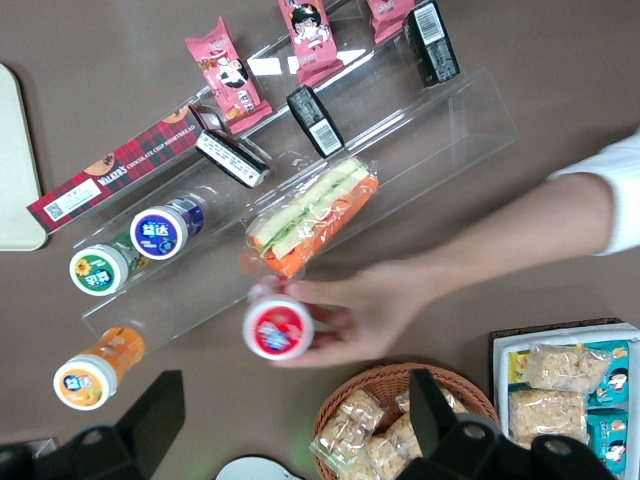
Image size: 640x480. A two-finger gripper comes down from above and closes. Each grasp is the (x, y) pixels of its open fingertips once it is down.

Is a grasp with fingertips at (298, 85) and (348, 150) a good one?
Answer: No

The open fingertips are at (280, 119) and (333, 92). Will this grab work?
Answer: Yes

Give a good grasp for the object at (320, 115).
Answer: [[297, 137], [337, 109]]

